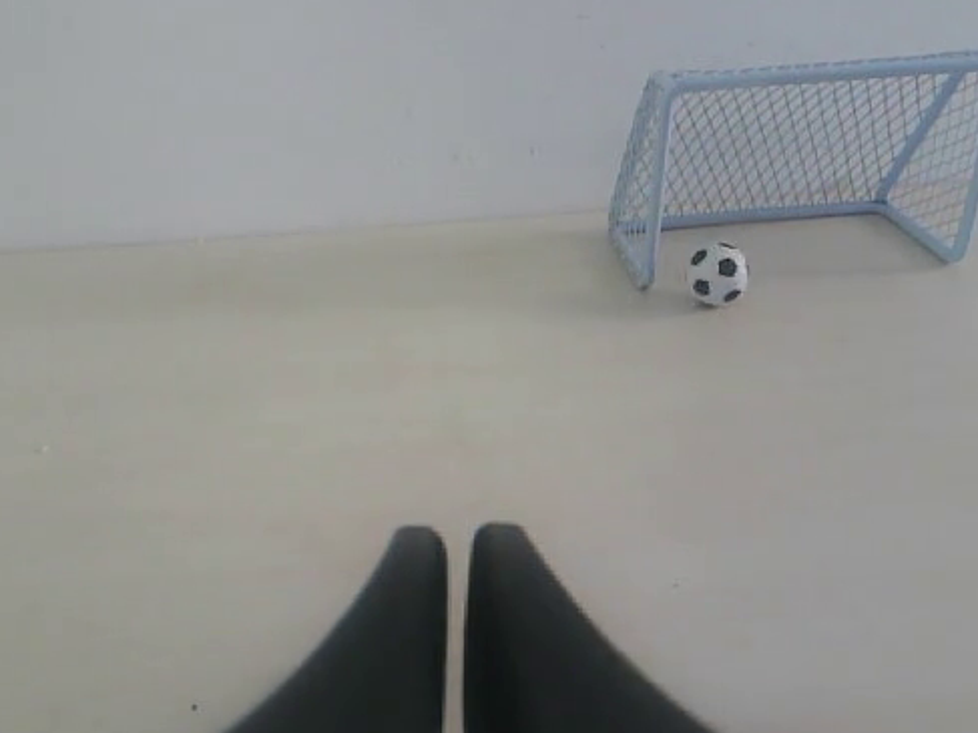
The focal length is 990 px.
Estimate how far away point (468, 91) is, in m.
0.666
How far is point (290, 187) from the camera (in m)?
0.689
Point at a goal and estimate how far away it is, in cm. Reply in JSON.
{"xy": [890, 135], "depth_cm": 67.3}
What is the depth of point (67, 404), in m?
0.526
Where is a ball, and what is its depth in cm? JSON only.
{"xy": [715, 270], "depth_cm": 56.3}
